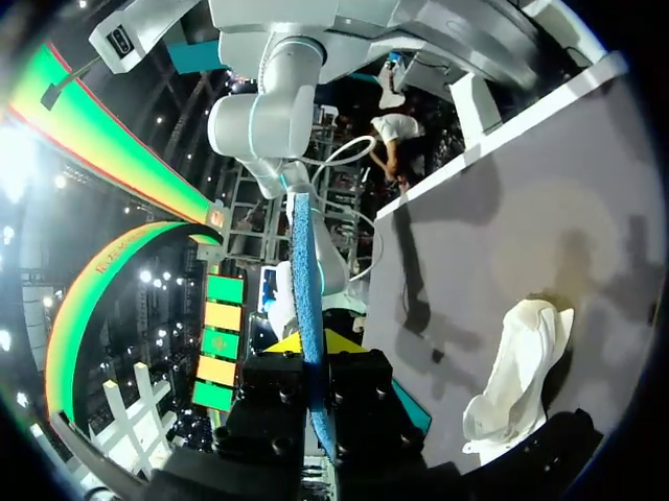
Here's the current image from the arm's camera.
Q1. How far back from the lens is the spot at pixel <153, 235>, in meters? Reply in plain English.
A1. Seen from the camera, the spot at pixel <153, 235> lies at a depth of 3.708 m.

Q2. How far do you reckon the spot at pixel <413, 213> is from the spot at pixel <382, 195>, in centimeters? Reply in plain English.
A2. The segment joining the spot at pixel <413, 213> and the spot at pixel <382, 195> has a length of 204.2 cm.

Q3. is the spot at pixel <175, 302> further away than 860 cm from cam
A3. nope

